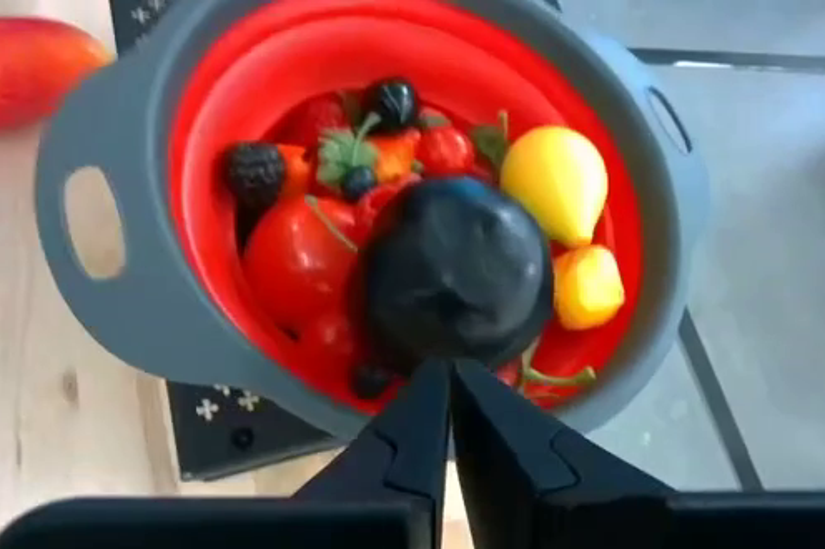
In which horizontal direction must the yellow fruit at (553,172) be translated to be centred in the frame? left
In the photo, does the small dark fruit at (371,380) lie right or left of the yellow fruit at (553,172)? left
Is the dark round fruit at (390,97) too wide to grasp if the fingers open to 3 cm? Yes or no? no
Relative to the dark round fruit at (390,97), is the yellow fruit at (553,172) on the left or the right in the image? right
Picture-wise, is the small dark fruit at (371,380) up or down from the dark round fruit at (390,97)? down
